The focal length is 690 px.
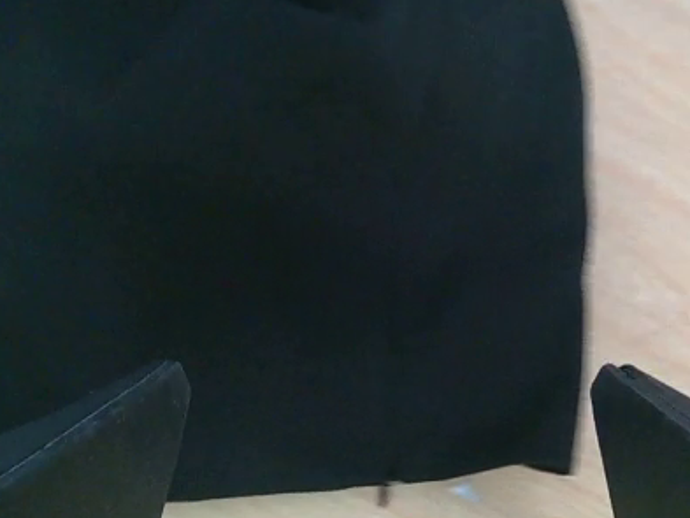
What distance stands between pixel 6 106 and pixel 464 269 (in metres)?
0.180

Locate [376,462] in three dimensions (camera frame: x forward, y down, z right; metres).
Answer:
(0.285, 0.086, 0.013)

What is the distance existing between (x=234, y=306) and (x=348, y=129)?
7.8 cm

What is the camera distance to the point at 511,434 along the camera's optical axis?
28.9 centimetres

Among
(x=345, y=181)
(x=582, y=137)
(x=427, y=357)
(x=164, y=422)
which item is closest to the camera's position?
(x=164, y=422)

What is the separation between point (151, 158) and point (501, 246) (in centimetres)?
15.2

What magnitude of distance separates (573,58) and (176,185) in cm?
20.7

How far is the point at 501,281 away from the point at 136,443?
207mm

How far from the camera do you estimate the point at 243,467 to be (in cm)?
27.5

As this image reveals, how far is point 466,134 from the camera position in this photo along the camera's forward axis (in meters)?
0.284

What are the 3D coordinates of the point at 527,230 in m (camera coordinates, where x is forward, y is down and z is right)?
(0.305, -0.012, 0.082)

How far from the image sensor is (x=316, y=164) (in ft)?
0.837

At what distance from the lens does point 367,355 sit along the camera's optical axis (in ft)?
0.921

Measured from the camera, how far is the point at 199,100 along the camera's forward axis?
22.4 centimetres

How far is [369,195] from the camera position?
0.892 ft

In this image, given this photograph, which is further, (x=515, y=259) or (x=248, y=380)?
(x=515, y=259)

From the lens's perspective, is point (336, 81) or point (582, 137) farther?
point (582, 137)

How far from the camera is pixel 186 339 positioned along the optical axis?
25.5 centimetres

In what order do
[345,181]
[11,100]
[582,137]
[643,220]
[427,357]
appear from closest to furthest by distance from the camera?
1. [11,100]
2. [345,181]
3. [427,357]
4. [582,137]
5. [643,220]

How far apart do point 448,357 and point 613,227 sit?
14.4cm

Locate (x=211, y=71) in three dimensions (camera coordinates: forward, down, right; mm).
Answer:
(223, -59, -42)

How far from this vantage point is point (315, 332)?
0.895ft

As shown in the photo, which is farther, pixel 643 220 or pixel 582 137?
pixel 643 220
